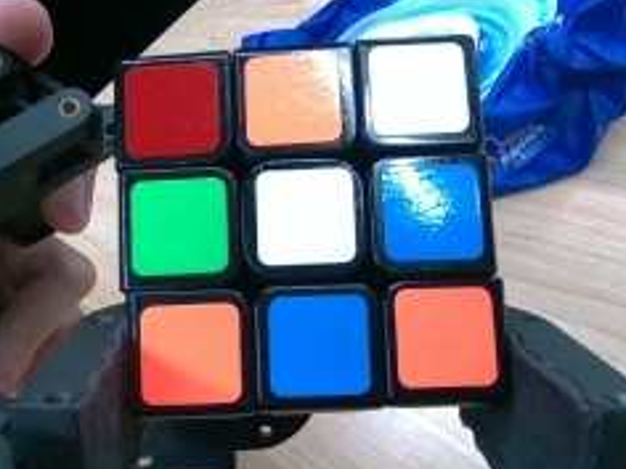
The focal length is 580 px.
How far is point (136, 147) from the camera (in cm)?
8.5
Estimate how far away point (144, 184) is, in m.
0.085
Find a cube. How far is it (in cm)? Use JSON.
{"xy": [309, 229], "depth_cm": 8.4}
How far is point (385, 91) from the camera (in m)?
0.084
